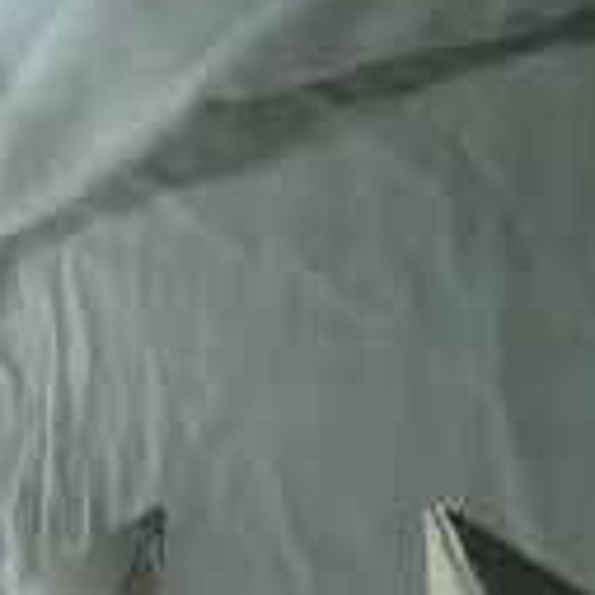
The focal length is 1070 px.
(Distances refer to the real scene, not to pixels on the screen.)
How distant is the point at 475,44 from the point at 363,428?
0.123 metres

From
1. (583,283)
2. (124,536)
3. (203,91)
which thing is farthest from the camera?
(203,91)

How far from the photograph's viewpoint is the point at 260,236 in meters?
0.352

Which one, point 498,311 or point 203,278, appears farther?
point 203,278

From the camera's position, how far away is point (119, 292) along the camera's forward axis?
440 millimetres

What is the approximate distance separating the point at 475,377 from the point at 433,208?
0.152ft

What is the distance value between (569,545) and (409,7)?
143mm

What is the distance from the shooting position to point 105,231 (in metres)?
0.440

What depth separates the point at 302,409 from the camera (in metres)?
0.352

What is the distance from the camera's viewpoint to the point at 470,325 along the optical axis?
0.283m

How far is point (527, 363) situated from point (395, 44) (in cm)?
9.0

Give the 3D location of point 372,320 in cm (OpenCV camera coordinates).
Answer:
(2.2, 0.7, 31.5)

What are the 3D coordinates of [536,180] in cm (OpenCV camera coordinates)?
(5.6, -2.8, 25.5)

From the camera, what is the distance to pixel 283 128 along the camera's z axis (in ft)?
1.080

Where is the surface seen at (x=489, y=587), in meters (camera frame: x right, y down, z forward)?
(0.028, 0.042, 0.156)

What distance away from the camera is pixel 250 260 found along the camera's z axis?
359 millimetres

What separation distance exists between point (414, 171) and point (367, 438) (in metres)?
0.087

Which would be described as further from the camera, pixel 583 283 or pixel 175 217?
pixel 175 217

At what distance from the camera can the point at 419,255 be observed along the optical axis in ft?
0.963

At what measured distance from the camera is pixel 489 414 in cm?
28.4

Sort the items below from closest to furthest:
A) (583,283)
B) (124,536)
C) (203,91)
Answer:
(124,536) < (583,283) < (203,91)

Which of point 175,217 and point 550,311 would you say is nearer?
point 550,311

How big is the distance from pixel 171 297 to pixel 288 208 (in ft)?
0.291
